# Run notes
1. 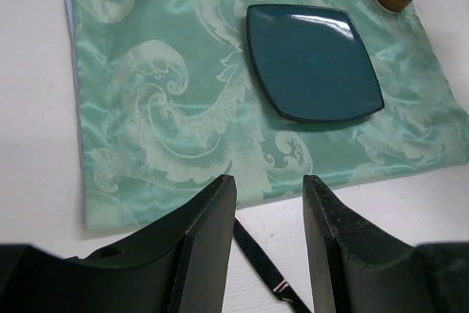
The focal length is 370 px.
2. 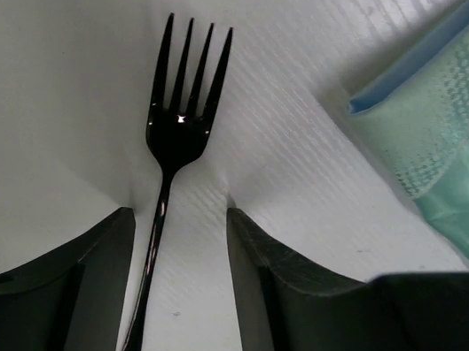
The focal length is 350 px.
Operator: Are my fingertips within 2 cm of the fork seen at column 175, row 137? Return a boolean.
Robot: False
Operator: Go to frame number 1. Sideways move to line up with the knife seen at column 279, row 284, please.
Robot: Roughly 0.4 cm to the right.
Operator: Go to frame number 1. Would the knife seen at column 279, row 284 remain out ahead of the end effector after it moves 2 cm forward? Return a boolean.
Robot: True
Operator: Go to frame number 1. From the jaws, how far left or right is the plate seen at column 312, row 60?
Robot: 4.9 cm to the right, approximately.
